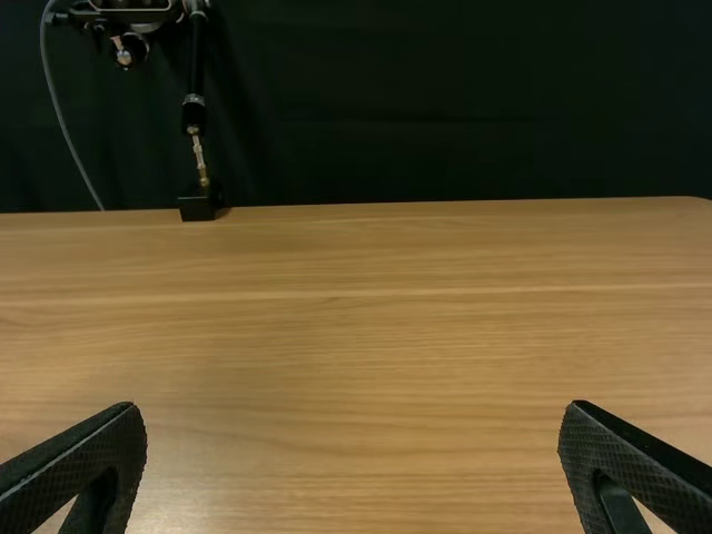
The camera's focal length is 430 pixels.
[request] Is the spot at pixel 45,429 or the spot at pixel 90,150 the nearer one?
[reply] The spot at pixel 45,429.
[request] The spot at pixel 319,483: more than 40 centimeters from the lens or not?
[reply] No.
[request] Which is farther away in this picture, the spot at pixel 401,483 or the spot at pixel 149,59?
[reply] The spot at pixel 149,59.
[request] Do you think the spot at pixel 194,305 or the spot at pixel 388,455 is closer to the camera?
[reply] The spot at pixel 388,455.
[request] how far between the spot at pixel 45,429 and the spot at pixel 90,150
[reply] 55.3 centimeters.
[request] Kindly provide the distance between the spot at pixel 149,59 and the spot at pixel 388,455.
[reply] 64.1 centimeters.
